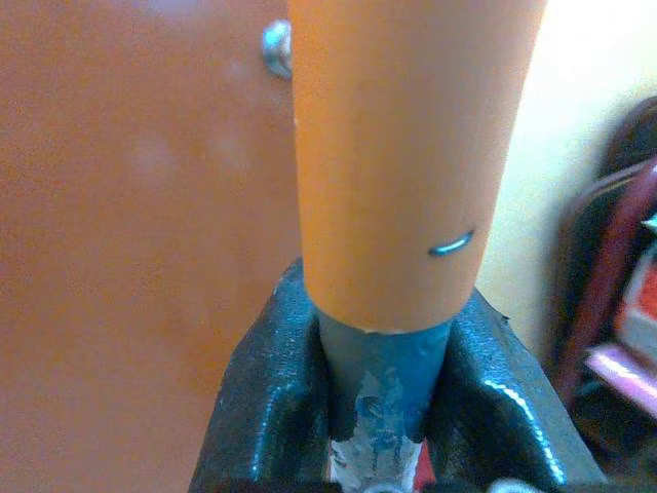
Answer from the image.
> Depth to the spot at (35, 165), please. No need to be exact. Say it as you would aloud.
Forty centimetres.
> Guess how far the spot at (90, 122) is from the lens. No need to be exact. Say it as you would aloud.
Forty-one centimetres.
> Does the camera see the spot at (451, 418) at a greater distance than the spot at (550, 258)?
No.
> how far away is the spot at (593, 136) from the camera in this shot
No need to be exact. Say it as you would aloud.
Eighty-three centimetres.
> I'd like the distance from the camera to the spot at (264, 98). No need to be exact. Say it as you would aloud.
Forty-seven centimetres.
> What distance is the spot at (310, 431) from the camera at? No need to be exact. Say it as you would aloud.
Six centimetres.
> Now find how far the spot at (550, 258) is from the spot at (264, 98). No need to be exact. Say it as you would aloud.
Seventy-three centimetres.
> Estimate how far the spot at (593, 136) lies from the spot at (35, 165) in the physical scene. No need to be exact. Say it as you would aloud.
Ninety-three centimetres.
